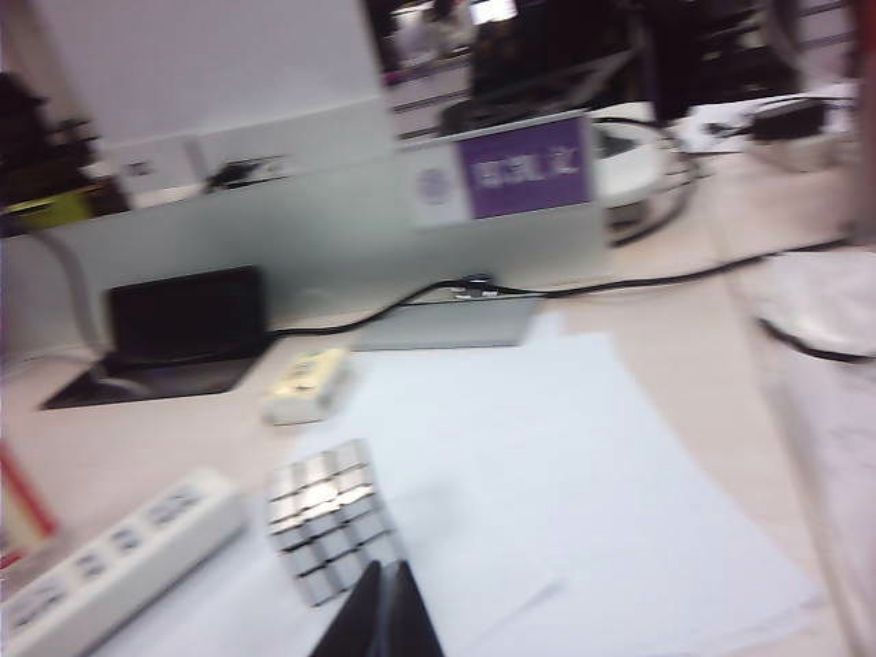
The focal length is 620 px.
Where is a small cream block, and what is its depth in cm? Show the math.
Position in the image: (304, 386)
Edge pixels: (282, 425), (334, 348)
Size in pixels = √((334 − 282)² + (425 − 348)²) = 93 px
Actual size ≈ 8.6 cm
Depth = focal length × actual size ÷ size in pixels = 620 × 8.6 ÷ 93 = 57.3 cm
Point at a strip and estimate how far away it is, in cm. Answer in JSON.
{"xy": [117, 553], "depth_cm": 39.1}
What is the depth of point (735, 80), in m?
3.041
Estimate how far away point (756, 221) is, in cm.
66.6
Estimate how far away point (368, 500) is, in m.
0.345
